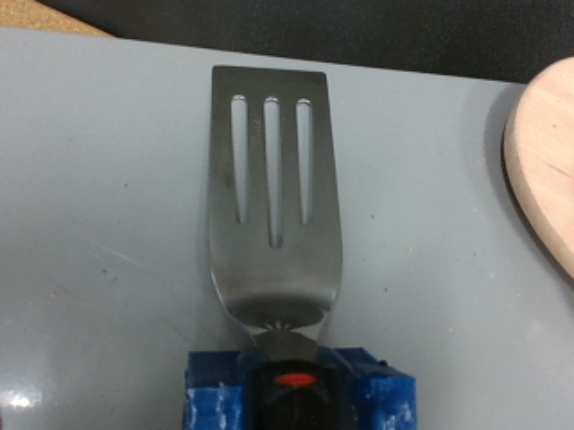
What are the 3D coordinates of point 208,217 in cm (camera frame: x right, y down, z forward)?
(-2.7, 0.1, 16.8)

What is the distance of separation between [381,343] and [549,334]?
5.7 cm

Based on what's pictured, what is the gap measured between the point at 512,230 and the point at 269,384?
10.9 cm

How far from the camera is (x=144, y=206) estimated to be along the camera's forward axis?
0.561 feet

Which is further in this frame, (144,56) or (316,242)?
(144,56)

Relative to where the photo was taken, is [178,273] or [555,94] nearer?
[178,273]

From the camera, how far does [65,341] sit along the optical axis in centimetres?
15.4

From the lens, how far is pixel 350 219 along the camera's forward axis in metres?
0.182

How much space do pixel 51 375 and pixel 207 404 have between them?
0.210ft

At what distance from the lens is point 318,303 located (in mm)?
161

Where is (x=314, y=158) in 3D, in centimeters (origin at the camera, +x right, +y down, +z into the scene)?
(0.6, -1.8, 18.0)

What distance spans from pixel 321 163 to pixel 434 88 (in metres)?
0.061

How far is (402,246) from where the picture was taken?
0.182 metres

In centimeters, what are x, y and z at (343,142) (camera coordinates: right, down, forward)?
(1.7, -2.5, 19.2)

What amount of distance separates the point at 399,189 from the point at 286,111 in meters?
0.047

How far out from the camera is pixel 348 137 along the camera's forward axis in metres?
0.194

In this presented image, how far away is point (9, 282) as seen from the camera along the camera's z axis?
0.515 ft

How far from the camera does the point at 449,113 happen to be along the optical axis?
205 millimetres

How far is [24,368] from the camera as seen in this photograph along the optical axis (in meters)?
0.150

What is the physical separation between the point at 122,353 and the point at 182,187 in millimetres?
53

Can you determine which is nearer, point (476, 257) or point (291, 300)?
point (291, 300)
